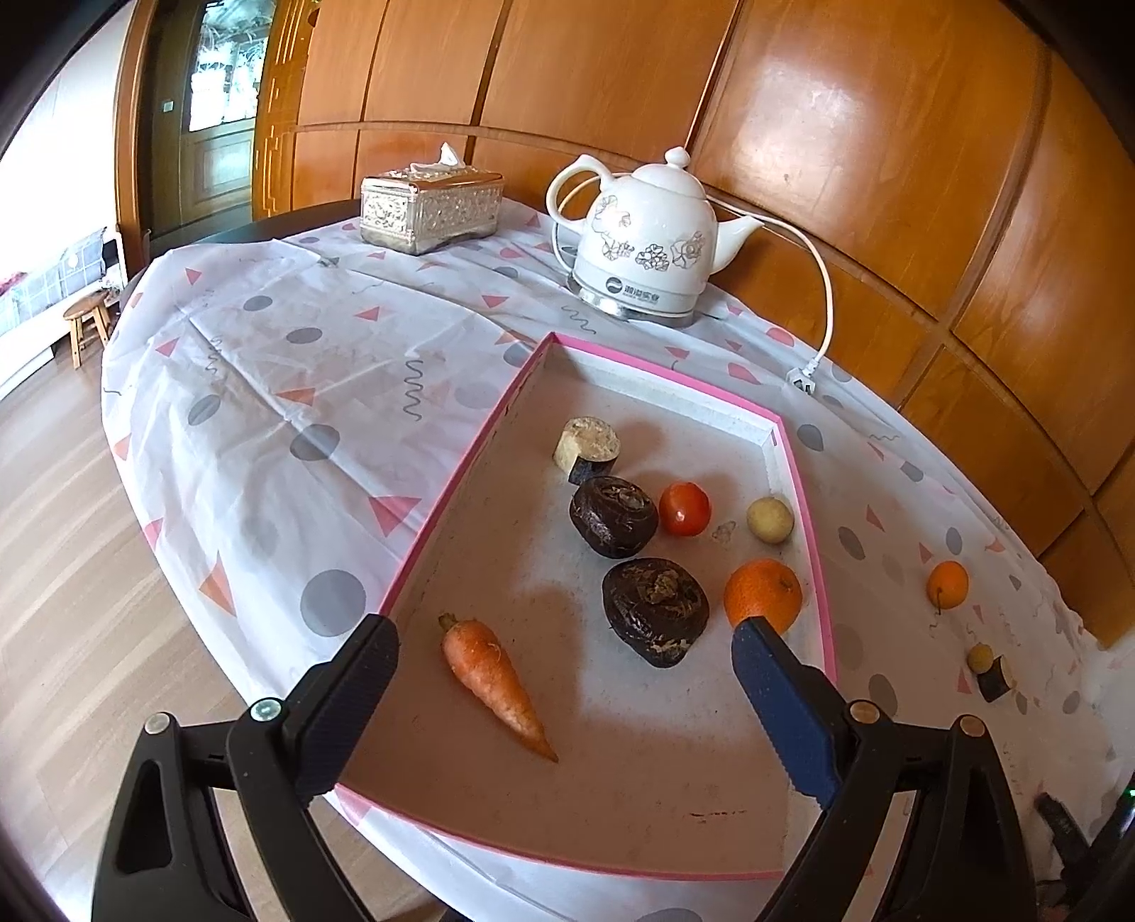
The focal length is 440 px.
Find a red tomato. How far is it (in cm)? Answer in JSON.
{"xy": [683, 507], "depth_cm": 21.4}
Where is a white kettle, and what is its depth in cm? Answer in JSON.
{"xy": [652, 238], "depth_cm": 35.9}
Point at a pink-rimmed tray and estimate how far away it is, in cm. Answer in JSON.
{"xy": [667, 779], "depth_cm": 14.0}
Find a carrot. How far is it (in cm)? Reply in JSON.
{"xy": [479, 661], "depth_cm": 14.0}
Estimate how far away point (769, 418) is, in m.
0.30
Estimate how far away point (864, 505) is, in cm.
30.6
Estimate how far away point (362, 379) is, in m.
0.26
